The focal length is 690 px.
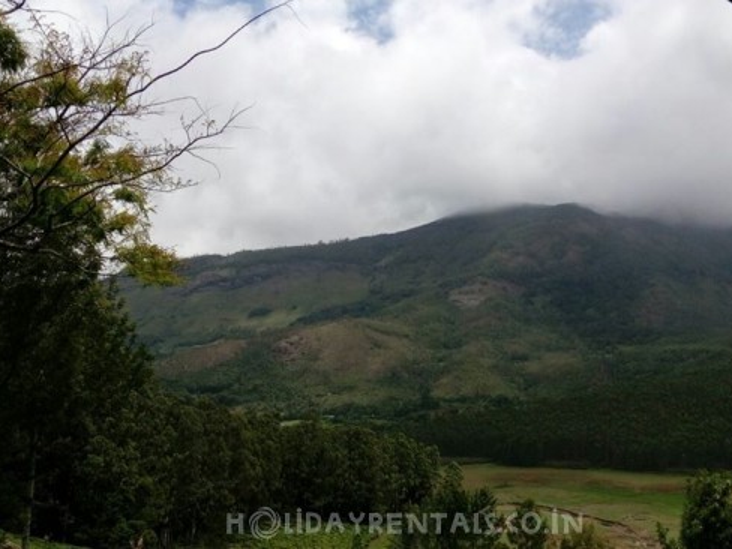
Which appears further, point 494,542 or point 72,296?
point 494,542

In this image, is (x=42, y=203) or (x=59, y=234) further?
(x=59, y=234)

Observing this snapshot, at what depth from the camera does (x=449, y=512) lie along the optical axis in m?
28.0

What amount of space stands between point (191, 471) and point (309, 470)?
974 inches

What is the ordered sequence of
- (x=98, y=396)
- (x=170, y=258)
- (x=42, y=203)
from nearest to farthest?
(x=42, y=203), (x=170, y=258), (x=98, y=396)

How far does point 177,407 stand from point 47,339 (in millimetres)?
42046

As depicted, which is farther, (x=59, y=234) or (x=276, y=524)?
(x=276, y=524)

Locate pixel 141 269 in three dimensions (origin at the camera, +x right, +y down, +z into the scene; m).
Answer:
(-3.36, -0.08, 10.51)

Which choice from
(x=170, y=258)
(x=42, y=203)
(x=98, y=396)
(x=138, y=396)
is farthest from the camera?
(x=138, y=396)

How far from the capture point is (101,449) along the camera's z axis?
37870mm

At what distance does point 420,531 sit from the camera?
92.6ft

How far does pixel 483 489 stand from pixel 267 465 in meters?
45.3

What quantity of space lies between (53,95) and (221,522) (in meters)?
56.9

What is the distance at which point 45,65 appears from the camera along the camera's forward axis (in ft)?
29.7

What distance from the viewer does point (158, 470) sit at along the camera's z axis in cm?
4546

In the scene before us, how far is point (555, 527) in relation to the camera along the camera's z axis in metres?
60.9

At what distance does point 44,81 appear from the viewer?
9685mm

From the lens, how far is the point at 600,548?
979 inches

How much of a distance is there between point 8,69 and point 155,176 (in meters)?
3.22

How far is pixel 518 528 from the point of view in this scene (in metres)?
25.9

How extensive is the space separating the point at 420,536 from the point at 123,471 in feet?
61.8

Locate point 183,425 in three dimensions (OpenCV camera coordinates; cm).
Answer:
(-1487, 1234, 5702)

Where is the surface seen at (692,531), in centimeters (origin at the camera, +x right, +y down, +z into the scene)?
(1481, 1169, 3041)
